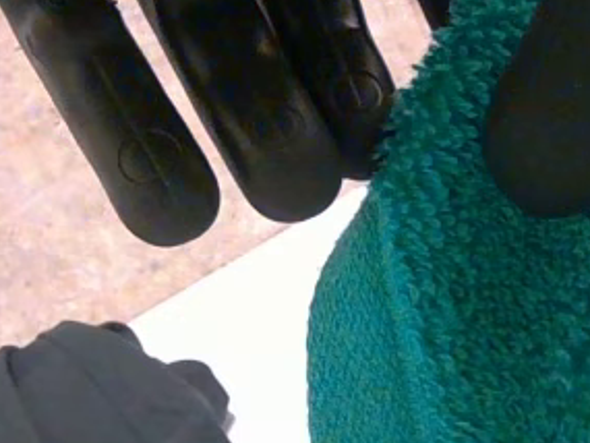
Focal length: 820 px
Estimate depth: the point at (17, 193). In mm, please. A rough figure will do. Format: JSON
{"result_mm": 639}
Estimate depth: the point at (11, 143). In mm, please. A rough figure will do. Format: JSON
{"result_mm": 632}
Estimate depth: the point at (11, 152). In mm, please. A rough figure will do. Format: JSON
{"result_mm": 633}
Estimate depth: the point at (228, 377). In mm, please. A rough figure will do. Format: JSON
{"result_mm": 459}
Estimate depth: the point at (303, 421). In mm, please. A rough figure will do. Format: JSON
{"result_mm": 367}
Estimate depth: the point at (203, 340). In mm, please. A rough figure will do. Format: JSON
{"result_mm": 540}
